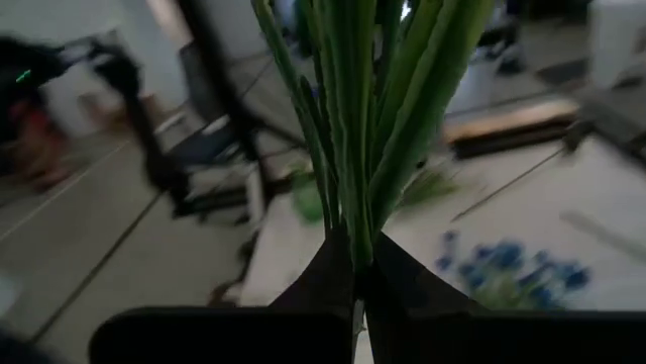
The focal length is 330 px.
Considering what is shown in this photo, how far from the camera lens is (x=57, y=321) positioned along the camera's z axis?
75.43 inches

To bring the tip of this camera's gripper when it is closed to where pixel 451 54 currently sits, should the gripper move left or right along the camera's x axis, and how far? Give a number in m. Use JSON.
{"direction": "right", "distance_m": 0.021}

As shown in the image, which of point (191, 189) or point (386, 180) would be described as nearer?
point (386, 180)

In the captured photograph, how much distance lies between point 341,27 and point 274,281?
54.9 cm

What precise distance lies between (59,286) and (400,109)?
9.488 ft

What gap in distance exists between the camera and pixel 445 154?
721 mm

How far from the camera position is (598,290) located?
1.362 ft

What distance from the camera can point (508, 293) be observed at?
0.417m

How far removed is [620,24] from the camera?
2.335 m

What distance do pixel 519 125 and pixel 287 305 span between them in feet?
2.811

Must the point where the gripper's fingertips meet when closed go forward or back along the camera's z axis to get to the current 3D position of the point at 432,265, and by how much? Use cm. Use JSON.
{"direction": "forward", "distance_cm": 41.0}

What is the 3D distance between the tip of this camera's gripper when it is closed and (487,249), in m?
0.454

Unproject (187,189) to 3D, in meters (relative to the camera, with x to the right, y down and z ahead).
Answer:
(-0.366, 0.014, 0.861)

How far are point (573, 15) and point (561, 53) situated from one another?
143.2cm

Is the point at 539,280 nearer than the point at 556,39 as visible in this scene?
Yes

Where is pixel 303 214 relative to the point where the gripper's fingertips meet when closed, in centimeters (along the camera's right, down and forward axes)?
(-5.8, 4.6, 58.3)

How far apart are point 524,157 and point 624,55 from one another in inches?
104.52

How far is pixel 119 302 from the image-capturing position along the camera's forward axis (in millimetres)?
1911

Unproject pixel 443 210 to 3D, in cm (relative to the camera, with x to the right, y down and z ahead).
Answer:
(22.1, 5.0, 61.4)

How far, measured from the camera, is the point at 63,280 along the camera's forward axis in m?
2.246

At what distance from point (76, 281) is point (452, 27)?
2820mm

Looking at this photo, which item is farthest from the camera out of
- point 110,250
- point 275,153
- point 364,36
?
point 110,250

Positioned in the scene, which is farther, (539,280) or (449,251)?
(449,251)

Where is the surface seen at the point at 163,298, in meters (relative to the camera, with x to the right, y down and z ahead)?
(-0.927, 0.650, 1.847)

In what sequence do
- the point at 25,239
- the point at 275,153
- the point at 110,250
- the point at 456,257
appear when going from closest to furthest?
1. the point at 456,257
2. the point at 275,153
3. the point at 110,250
4. the point at 25,239

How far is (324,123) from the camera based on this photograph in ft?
0.335

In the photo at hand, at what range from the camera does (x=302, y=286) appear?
0.066m
